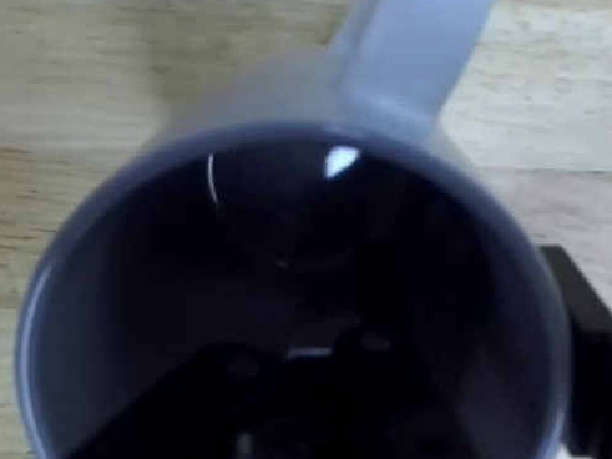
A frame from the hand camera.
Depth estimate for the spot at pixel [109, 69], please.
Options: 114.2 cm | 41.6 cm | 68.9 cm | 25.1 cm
25.1 cm
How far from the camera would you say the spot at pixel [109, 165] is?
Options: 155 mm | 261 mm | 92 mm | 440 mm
261 mm
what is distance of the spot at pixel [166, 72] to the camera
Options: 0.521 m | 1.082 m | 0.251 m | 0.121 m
0.251 m
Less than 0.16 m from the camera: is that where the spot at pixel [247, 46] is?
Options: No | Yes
No
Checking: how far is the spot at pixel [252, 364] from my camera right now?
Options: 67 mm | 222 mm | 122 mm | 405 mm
122 mm
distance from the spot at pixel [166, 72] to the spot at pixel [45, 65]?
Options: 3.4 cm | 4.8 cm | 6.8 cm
3.4 cm
